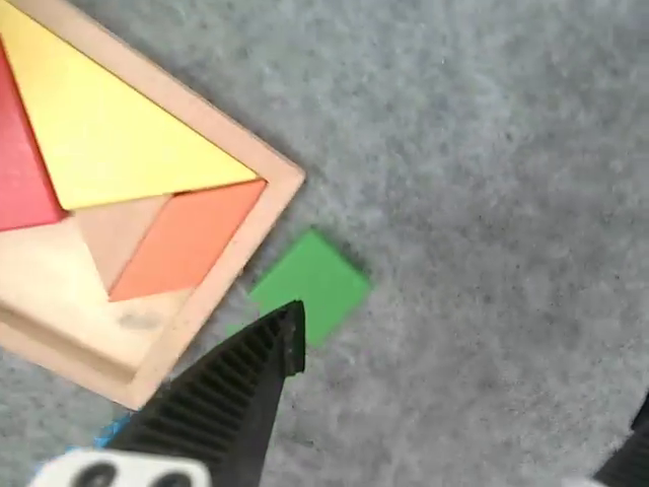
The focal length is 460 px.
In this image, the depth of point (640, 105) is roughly 191 millimetres.
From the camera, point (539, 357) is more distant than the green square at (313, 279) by 37 millimetres.
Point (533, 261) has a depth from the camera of 208 millimetres.
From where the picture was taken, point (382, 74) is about 176 millimetres away.
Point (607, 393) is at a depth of 236 millimetres.
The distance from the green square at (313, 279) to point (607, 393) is 170 millimetres.
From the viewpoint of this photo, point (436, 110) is 182 millimetres away.
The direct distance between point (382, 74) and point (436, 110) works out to 26 millimetres.
